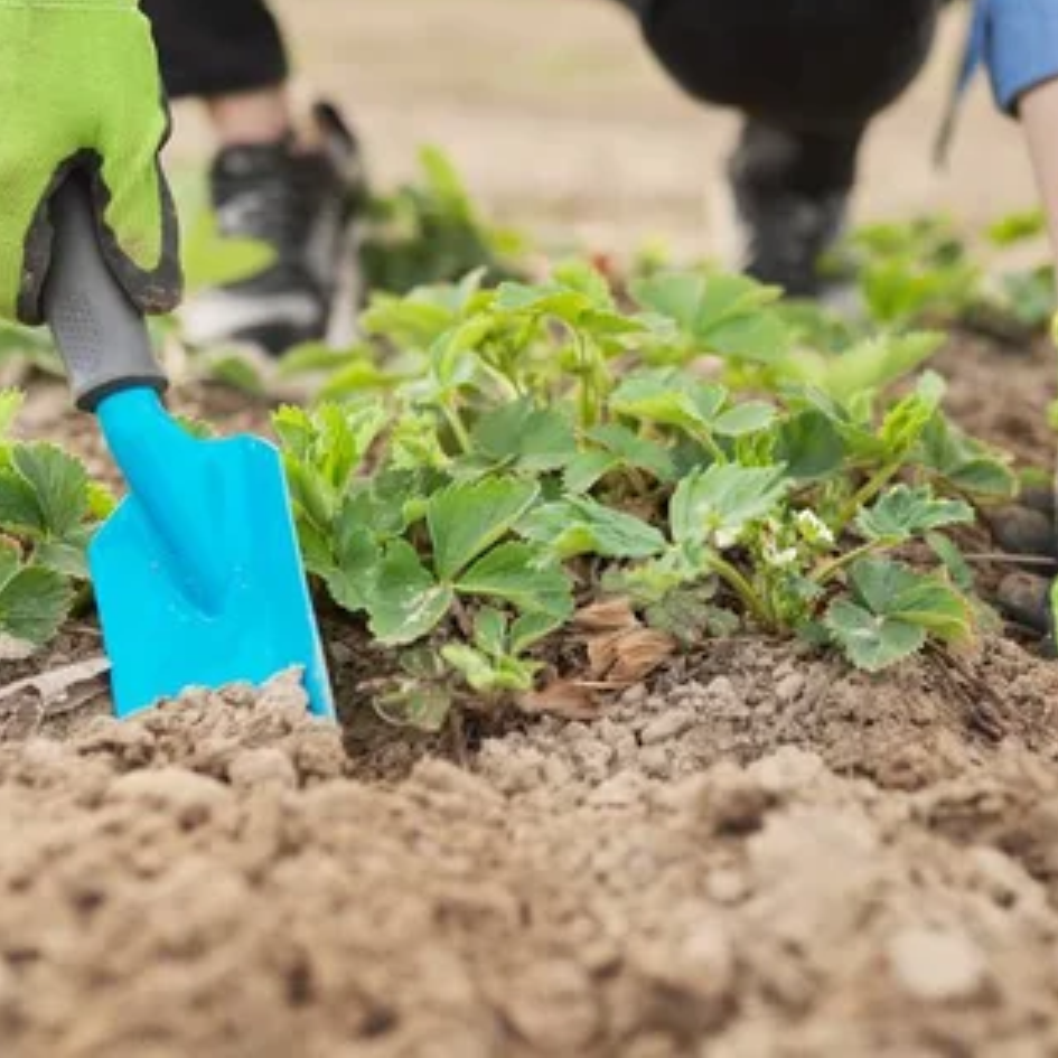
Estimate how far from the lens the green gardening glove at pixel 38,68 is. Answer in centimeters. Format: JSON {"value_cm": 109.1}
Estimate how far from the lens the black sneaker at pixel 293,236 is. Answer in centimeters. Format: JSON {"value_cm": 160.6}
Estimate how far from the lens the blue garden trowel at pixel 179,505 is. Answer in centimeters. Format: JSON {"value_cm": 107.8}
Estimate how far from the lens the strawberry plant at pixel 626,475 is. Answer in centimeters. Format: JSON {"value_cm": 117.5}
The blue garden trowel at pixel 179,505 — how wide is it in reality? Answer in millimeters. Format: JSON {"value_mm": 73}
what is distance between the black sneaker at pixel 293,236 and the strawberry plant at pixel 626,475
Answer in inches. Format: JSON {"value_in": 18.9}
